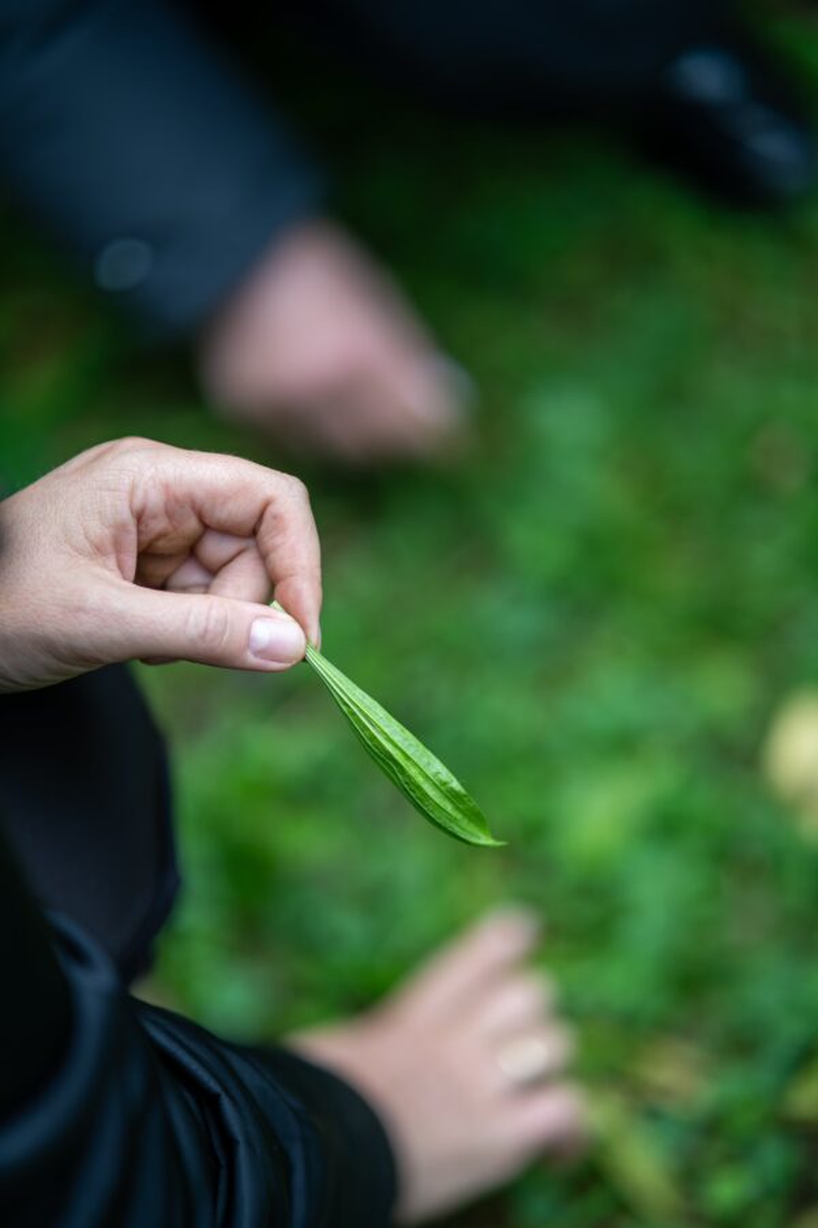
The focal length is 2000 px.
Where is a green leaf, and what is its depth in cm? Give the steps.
Position in the image: (405, 759)
Endpoints: (274, 603), (492, 846)
Span in pixels = sqrt((492 - 274)^2 + (846 - 603)^2) = 326 px
True span ≈ 8.5 cm
Depth = focal length * true span / span in pixels = 2000 * 8.5 / 326 = 52.1 cm
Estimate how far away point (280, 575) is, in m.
0.534
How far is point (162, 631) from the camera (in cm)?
50.9
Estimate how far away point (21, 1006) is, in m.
0.456
